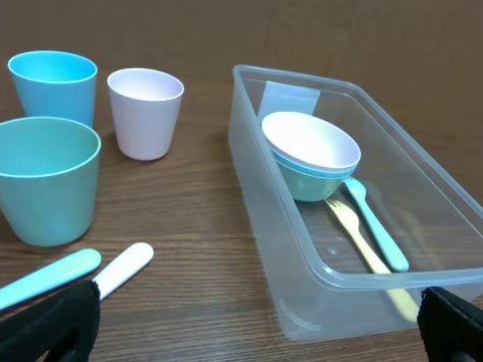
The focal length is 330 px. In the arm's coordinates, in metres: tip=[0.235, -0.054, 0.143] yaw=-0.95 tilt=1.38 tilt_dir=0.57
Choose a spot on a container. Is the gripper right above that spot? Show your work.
Container: pixel (333, 305)
Where the gripper would land: below the image
Error right in the image: about 0.070 m
Error up in the image: about 0.060 m
Image right, in the arm's axes = (cos(yaw), sin(yaw)) = (cos(-0.95), sin(-0.95)) = (0.582, -0.813)
Image up, in the arm's axes = (-sin(yaw), cos(yaw)) = (0.813, 0.582)
Move = error right * image right + error up * image up = 0.070 * (0.582, -0.813) + 0.060 * (0.813, 0.582) = (0.090, -0.022) m
Goal = tip + move = (0.235, -0.054) + (0.090, -0.022) = (0.325, -0.076) m
Distance to move = sqrt(0.090^2 + (-0.022)^2) = 0.093 m
Lined up (within 0.02 m)? 0.093 >= 0.02, so no
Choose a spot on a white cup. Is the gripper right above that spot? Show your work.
White cup: pixel (145, 89)
Where the gripper would land: below the image
Error right in the image: about -0.113 m
Error up in the image: about 0.302 m
Image right, in the arm's axes = (cos(yaw), sin(yaw)) = (cos(-0.95), sin(-0.95)) = (0.582, -0.813)
Image up, in the arm's axes = (-sin(yaw), cos(yaw)) = (0.813, 0.582)
Move = error right * image right + error up * image up = -0.113 * (0.582, -0.813) + 0.302 * (0.813, 0.582) = (0.180, 0.268) m
Goal = tip + move = (0.235, -0.054) + (0.180, 0.268) = (0.415, 0.214) m
Distance to move = sqrt(0.180^2 + 0.268^2) = 0.323 m
Lined up (within 0.02 m)? 0.323 >= 0.02, so no
